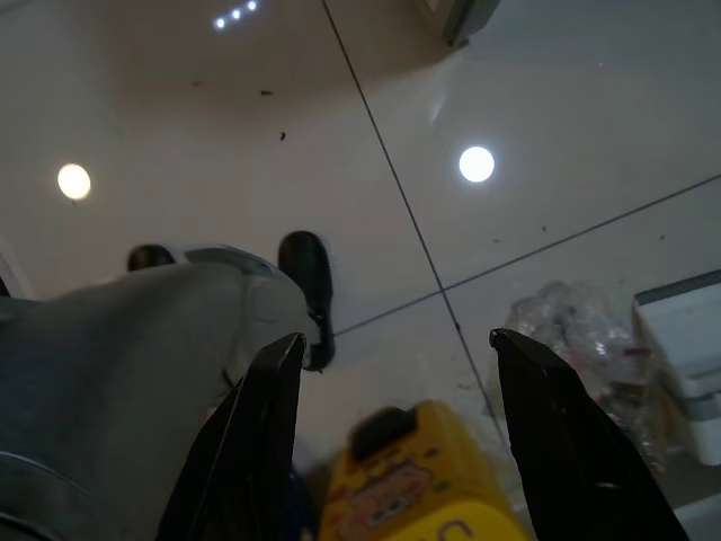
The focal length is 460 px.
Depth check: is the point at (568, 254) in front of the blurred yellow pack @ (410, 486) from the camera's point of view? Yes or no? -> no
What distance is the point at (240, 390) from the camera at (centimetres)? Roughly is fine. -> about 9 centimetres
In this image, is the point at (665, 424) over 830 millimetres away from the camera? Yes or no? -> no
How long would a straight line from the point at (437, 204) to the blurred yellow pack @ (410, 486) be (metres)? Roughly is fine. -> about 0.37 metres
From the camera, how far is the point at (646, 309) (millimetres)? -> about 628 millimetres
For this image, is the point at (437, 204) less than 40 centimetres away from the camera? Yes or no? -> no
